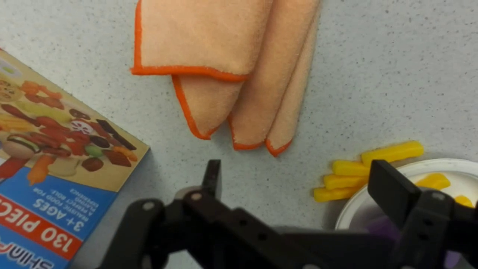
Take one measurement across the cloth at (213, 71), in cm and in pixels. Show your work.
True size ≈ 13.4 cm
Edges: (133, 65), (308, 79)
Apparent size = √((308 - 133)² + (79 - 65)²) = 176 px
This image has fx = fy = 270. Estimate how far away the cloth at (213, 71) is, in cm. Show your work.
Depth = focal length · true size / apparent size = 270 · 13.4 / 176 = 20.6 cm
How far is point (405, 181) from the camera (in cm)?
12.8
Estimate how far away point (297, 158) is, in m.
0.275
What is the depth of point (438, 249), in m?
0.079
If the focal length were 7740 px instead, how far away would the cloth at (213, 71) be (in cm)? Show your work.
Depth = focal length · true size / apparent size = 7740 · 13.4 / 176 = 589.3 cm
